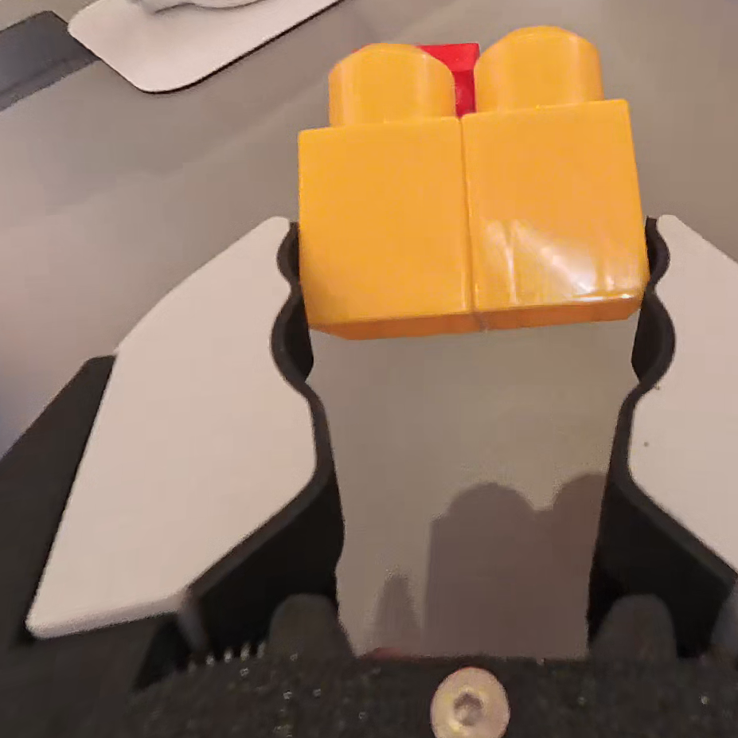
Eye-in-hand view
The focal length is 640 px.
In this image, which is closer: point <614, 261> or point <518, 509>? I'd say point <614, 261>.
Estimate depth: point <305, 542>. 7.6 cm, roughly.
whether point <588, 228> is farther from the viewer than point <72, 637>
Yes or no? Yes.
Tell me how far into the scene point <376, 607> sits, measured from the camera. About 19.8 cm.
